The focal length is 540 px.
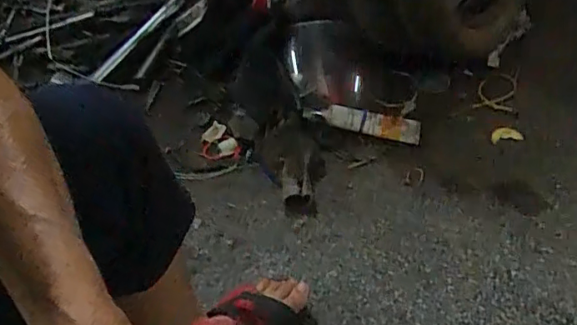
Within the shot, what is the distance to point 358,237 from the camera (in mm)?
818

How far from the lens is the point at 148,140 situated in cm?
107.2

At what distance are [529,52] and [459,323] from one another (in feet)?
1.908

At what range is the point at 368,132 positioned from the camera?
0.973 m

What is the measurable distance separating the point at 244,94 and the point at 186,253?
35.6 cm

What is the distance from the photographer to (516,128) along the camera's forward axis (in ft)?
3.053

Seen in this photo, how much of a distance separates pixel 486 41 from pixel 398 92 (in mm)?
199

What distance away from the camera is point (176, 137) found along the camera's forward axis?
1039 mm

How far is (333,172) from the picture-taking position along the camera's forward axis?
913 mm

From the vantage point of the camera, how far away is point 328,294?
2.490 ft

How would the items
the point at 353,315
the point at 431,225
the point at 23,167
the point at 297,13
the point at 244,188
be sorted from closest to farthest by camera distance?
the point at 23,167, the point at 353,315, the point at 431,225, the point at 244,188, the point at 297,13

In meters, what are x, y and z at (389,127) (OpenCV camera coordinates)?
(0.179, -0.061, 0.958)

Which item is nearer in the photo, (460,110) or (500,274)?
(500,274)

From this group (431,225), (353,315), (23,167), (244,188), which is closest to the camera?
(23,167)

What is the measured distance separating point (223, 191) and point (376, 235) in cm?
27.8

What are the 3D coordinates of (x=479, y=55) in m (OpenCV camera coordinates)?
(0.376, -0.210, 1.062)

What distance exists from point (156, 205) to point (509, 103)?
0.675 m

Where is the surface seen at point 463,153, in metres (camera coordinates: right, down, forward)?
(0.308, -0.015, 0.953)

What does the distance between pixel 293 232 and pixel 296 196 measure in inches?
2.45

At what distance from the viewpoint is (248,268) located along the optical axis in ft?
2.608

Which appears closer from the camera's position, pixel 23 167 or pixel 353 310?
pixel 23 167

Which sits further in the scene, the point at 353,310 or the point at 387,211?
the point at 387,211

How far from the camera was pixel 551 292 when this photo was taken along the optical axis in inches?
28.74
